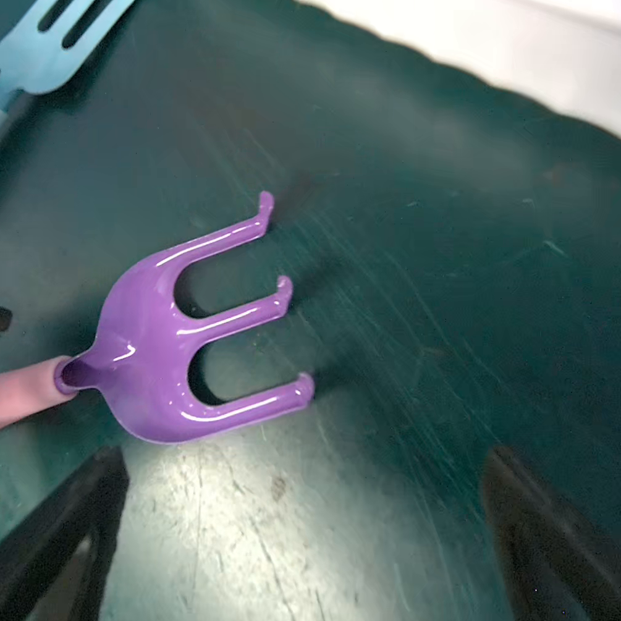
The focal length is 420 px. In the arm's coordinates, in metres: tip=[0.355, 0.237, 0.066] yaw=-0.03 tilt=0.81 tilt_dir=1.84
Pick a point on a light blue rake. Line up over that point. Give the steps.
Light blue rake: at (60, 33)
Spot straight below the gripper: (341, 452)
Offset right in the image ≈ -0.156 m
Offset up in the image ≈ 0.198 m
Image right, in the arm's axes = (cos(yaw), sin(yaw)) = (cos(-0.03), sin(-0.03)) = (1.000, -0.030)
Image up, in the arm's axes = (-sin(yaw), cos(yaw)) = (0.030, 1.000)
Move = offset right × image right + offset up × image up = -0.156 × (1.000, -0.030) + 0.198 × (0.030, 1.000) = (-0.150, 0.203) m
New position = tip + move = (0.355, 0.237) + (-0.150, 0.203) = (0.205, 0.440) m
Length of the move = √((-0.150)² + 0.203²) = 0.252 m
Lined up to begin with (within 0.02 m)? 0.252 ≥ 0.02, so no
